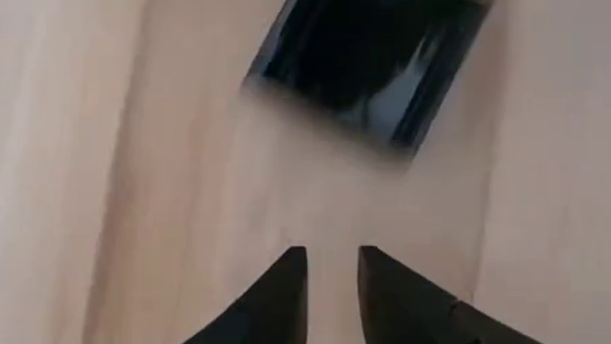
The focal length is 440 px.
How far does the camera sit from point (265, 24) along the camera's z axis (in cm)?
17.0

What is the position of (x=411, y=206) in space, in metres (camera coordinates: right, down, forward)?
(0.037, 0.012, 0.153)

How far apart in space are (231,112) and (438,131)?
7.6 cm

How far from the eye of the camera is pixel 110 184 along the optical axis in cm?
16.4

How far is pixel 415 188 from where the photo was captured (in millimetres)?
154

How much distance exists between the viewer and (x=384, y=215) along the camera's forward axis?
15.4 centimetres

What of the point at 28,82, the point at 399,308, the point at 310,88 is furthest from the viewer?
the point at 28,82

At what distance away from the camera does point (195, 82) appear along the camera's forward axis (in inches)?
6.63

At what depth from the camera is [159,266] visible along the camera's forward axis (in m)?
0.16

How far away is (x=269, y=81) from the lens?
0.16 meters

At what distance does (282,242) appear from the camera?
0.509 feet

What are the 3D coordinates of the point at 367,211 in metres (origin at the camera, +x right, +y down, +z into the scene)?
(0.022, 0.014, 0.154)

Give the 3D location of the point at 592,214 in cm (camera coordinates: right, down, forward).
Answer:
(9.7, 1.4, 14.8)

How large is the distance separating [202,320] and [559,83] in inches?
6.00

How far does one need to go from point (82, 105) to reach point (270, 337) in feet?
0.48

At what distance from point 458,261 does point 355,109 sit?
0.06 m

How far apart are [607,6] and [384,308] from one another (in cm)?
14.8

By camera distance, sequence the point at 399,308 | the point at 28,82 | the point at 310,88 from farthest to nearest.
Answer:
the point at 28,82 > the point at 310,88 > the point at 399,308

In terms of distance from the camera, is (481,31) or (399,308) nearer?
(399,308)

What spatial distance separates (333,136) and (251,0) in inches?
2.50

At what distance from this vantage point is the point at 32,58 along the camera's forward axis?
0.580 ft

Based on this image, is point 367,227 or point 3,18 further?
point 3,18

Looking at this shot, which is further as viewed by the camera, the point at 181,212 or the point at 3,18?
the point at 3,18
